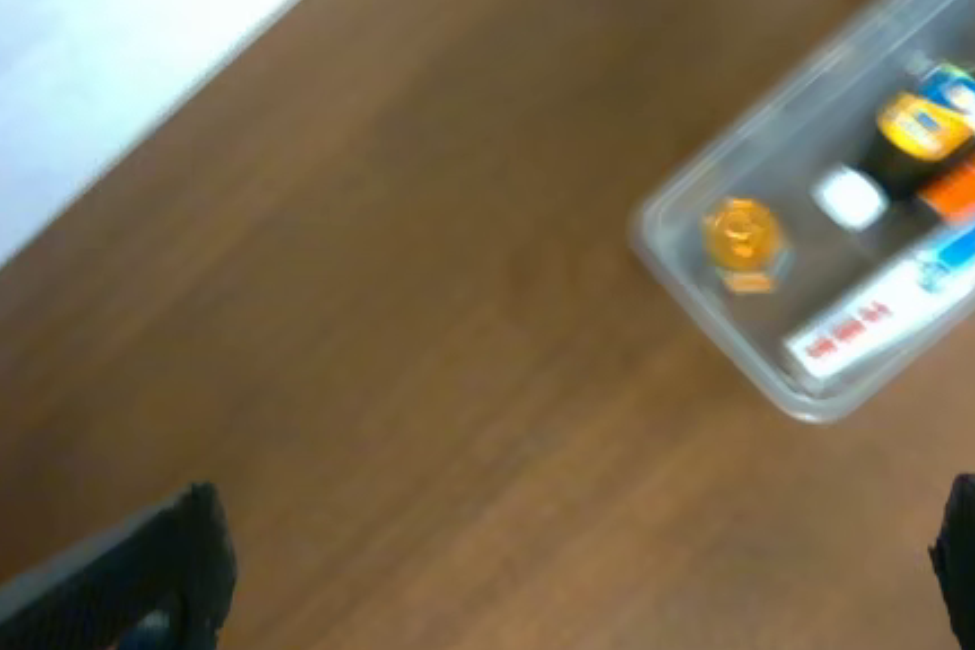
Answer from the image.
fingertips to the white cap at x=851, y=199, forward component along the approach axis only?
Approximately 307 millimeters
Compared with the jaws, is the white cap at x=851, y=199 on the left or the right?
Right
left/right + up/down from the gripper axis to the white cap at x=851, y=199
Right by 143 millimeters / down by 76 millimeters
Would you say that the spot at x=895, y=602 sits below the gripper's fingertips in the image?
Yes
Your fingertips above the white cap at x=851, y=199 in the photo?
No
